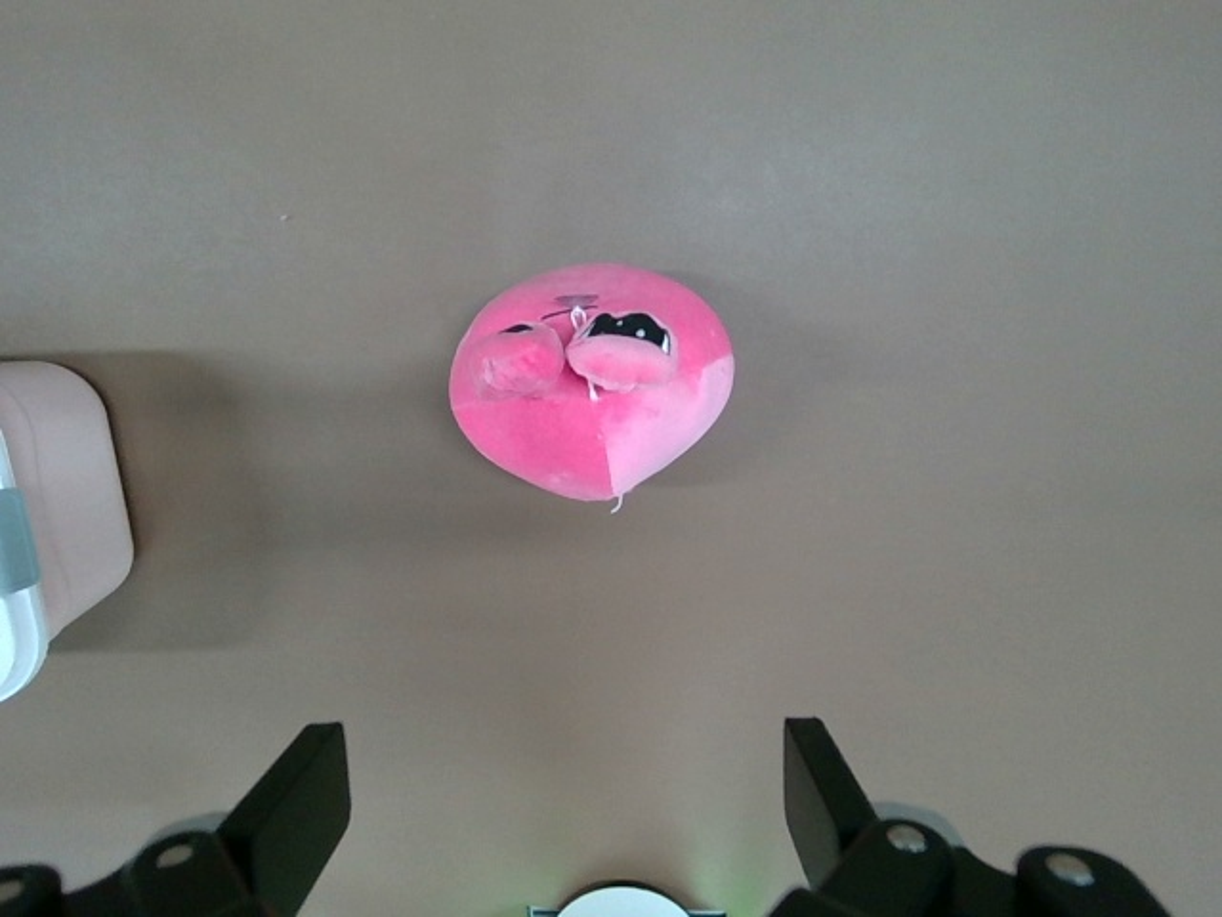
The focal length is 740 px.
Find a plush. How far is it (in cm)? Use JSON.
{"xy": [592, 373], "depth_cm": 38.1}
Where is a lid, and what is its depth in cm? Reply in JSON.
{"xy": [23, 625], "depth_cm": 46.8}
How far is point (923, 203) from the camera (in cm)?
51.7
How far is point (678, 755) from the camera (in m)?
0.642
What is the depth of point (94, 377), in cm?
57.4
